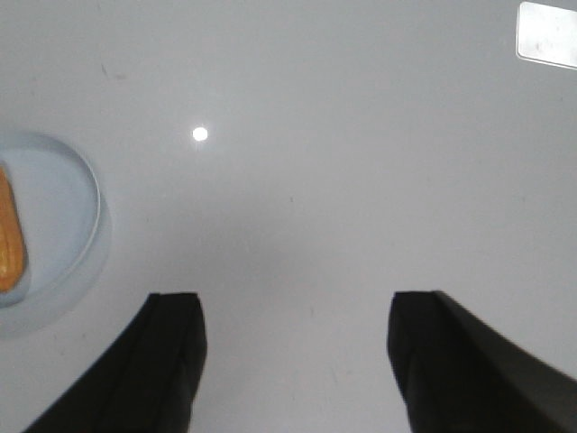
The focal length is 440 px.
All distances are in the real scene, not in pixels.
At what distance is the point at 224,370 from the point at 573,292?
13.36 inches

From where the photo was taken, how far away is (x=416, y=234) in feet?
1.461

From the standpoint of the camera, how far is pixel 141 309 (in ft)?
0.332

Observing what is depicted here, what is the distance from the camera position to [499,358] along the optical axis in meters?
0.080

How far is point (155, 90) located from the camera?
0.490 m

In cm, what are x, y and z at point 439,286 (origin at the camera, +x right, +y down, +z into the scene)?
(14.7, 7.7, 42.7)

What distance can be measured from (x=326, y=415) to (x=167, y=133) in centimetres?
31.4

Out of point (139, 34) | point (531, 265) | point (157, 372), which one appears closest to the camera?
point (157, 372)

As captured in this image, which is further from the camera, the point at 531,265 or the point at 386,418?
the point at 531,265

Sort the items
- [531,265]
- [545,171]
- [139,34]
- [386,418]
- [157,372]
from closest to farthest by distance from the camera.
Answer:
1. [157,372]
2. [386,418]
3. [531,265]
4. [545,171]
5. [139,34]

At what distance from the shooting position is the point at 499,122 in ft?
1.639

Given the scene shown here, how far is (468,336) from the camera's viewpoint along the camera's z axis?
0.285ft

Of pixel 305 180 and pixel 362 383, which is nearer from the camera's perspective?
pixel 362 383

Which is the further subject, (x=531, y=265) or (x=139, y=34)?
(x=139, y=34)

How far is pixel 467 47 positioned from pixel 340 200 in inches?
10.20

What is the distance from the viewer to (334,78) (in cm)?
50.9

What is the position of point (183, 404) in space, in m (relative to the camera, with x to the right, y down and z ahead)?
(-0.020, 0.039, 0.089)

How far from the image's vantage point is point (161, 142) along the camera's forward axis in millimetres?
467

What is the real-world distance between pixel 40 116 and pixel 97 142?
0.227 feet

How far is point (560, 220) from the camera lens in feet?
1.510

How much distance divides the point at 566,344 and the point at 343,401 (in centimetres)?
21.5

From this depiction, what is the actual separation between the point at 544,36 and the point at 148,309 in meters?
0.615

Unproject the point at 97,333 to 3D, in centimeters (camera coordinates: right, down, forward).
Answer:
(-16.6, 11.2, 39.5)
